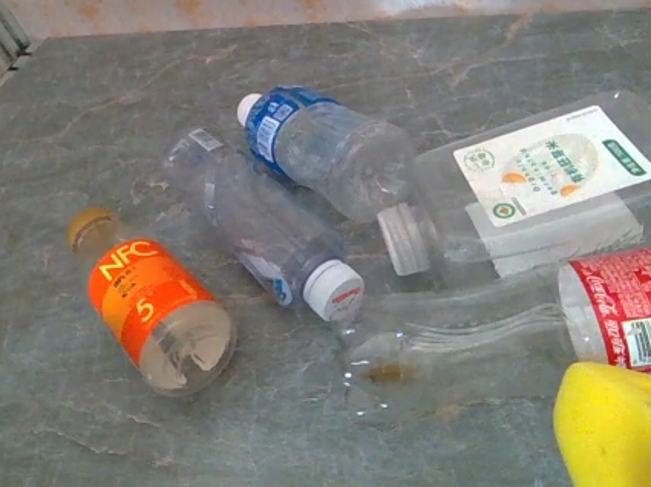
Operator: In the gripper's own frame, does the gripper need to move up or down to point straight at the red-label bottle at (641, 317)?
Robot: down
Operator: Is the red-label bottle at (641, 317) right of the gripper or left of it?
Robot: right
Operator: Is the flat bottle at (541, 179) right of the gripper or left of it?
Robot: right
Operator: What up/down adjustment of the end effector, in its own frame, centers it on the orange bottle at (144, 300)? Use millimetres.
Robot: 141 millimetres down
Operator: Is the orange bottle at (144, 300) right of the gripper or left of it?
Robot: left
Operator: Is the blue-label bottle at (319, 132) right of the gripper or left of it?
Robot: right
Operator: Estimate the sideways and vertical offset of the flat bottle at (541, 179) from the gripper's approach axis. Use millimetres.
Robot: 154 millimetres right, then 75 millimetres down
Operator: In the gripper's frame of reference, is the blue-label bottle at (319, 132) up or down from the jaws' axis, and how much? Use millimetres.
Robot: 73 millimetres down
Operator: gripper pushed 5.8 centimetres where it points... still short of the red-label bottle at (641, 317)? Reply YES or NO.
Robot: YES
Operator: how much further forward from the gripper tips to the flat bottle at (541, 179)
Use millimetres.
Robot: 218 millimetres
